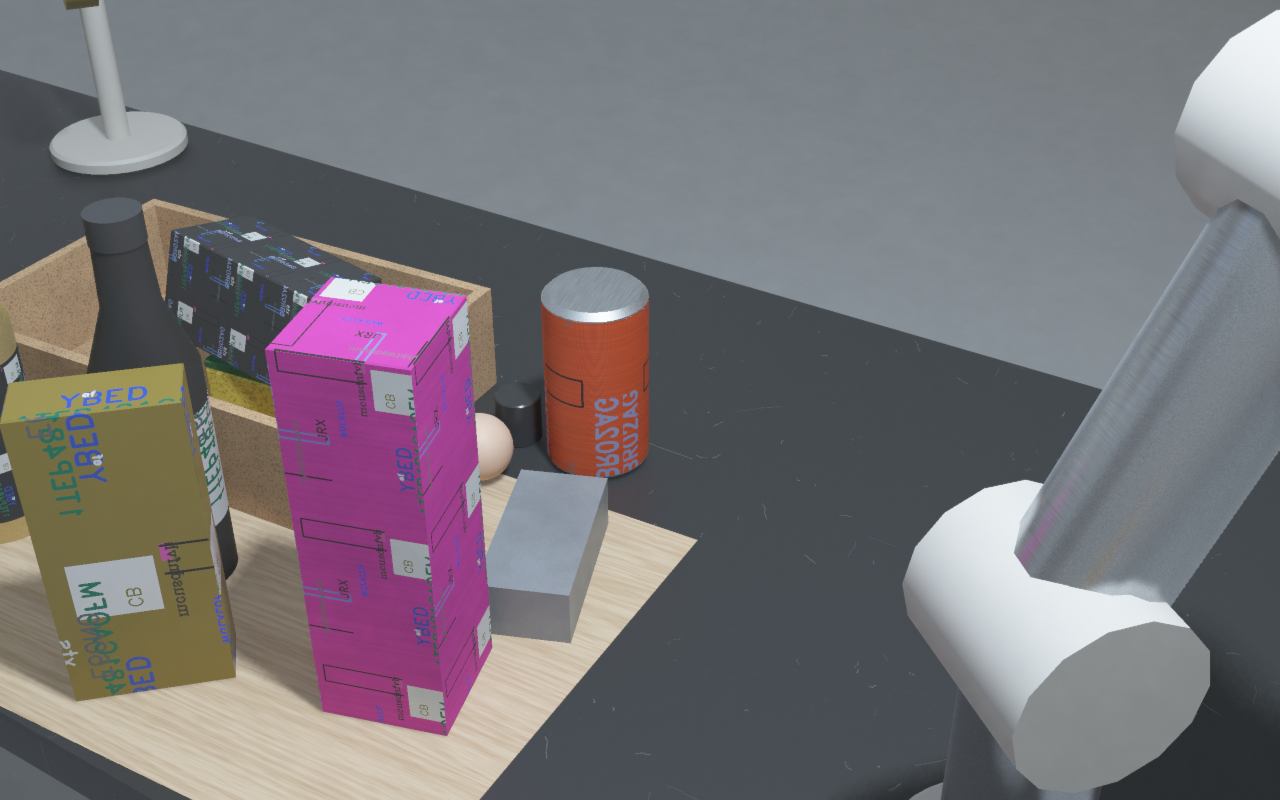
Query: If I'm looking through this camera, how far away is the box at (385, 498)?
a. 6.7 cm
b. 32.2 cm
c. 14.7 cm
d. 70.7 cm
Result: d
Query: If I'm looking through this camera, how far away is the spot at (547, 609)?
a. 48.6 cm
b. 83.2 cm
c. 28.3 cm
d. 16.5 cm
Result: b
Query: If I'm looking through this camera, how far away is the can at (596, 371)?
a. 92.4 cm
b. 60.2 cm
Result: a
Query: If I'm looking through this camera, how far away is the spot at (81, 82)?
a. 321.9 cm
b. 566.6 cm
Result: a
